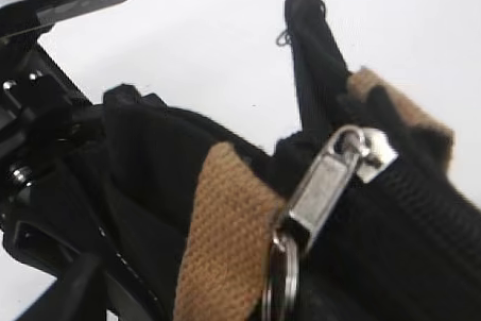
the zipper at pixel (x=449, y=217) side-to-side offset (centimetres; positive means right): +5.4
